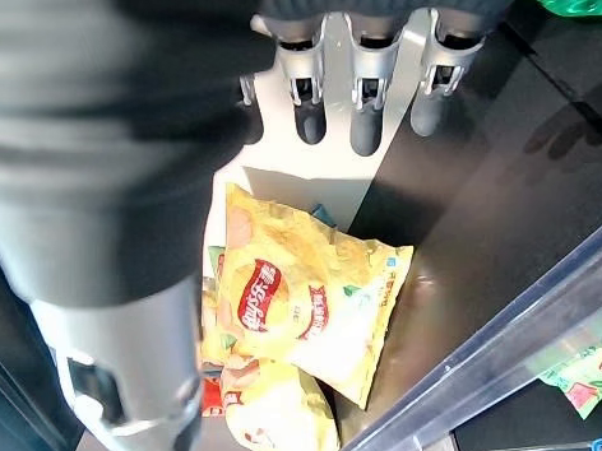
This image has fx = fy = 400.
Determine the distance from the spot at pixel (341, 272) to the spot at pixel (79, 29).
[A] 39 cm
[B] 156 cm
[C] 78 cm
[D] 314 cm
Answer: [A] 39 cm
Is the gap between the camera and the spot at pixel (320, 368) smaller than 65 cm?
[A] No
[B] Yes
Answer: [B] Yes
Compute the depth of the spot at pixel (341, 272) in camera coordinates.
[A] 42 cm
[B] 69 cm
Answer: [A] 42 cm
